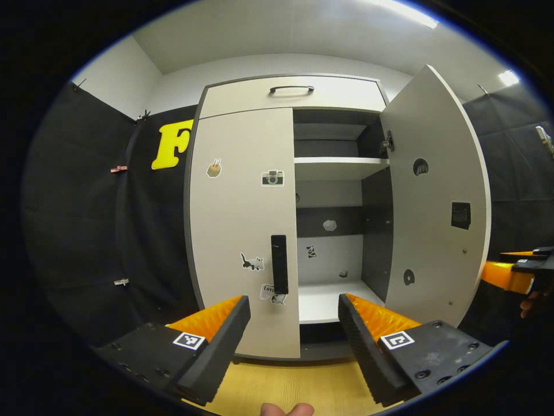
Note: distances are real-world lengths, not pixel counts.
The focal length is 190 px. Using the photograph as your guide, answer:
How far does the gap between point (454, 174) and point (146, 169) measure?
1.186 metres

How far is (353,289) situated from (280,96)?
0.747 metres

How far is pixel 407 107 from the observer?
9.69 inches

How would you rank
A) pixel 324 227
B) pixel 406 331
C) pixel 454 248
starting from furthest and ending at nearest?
1. pixel 324 227
2. pixel 454 248
3. pixel 406 331

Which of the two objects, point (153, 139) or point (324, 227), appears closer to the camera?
point (324, 227)

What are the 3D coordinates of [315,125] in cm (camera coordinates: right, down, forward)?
(11.4, -29.4, 52.1)

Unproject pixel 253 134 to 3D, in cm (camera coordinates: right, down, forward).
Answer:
(-5.9, -19.6, 41.1)

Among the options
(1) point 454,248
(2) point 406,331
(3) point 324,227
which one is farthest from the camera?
(3) point 324,227

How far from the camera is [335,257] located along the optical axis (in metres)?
0.692

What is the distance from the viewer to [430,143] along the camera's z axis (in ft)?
0.690

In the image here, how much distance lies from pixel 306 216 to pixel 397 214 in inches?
14.93

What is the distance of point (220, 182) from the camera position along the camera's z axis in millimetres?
416

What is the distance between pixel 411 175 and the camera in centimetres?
28.8

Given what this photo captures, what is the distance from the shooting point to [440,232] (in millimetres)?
204

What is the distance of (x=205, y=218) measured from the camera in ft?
1.374

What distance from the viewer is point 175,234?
2.755ft

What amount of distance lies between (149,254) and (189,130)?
0.787 meters

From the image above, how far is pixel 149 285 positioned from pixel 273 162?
1075 mm

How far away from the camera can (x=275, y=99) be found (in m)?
0.409

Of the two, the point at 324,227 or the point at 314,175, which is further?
the point at 324,227

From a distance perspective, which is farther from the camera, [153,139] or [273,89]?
[153,139]

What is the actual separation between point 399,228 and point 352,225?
1.106ft

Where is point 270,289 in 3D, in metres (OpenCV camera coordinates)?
(-0.020, 0.214, 0.400)
